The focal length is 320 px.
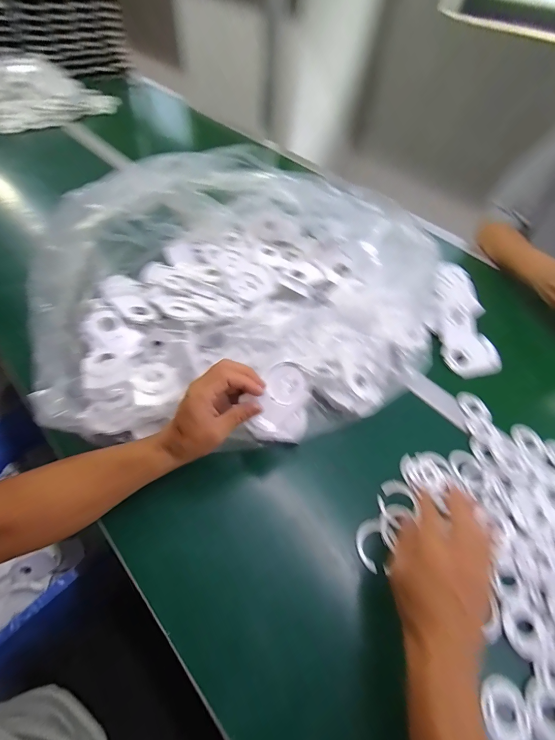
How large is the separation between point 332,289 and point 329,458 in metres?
0.276

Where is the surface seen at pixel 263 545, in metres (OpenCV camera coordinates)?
(-0.018, 0.224, 0.415)

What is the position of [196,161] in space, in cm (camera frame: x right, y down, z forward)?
(-15.9, -40.8, 63.7)

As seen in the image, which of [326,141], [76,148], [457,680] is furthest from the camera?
[326,141]

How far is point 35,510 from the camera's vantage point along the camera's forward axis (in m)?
0.331

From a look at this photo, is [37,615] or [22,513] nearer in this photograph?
[22,513]

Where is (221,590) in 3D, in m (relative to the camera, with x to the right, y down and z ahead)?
(-0.068, 0.268, 0.395)

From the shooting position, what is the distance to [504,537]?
0.379m

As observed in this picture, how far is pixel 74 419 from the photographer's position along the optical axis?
0.378 meters

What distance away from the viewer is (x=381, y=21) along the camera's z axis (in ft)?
4.629

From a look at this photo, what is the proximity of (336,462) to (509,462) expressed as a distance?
22.9 cm

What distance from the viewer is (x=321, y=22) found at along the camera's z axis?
1.400 m

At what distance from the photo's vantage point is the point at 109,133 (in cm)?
125.3

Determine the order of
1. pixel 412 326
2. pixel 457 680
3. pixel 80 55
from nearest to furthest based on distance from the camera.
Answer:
1. pixel 457 680
2. pixel 412 326
3. pixel 80 55

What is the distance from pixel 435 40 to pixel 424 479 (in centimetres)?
188.5

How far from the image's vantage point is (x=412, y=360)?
48.9 cm

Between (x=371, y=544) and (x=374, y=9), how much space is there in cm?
203.5

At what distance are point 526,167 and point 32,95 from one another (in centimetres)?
154.0

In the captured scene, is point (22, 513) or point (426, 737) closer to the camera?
point (426, 737)

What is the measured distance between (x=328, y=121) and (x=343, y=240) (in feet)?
5.761

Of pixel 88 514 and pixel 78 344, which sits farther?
pixel 78 344

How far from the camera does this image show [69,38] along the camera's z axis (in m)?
1.286

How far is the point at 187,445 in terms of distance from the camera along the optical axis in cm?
35.6
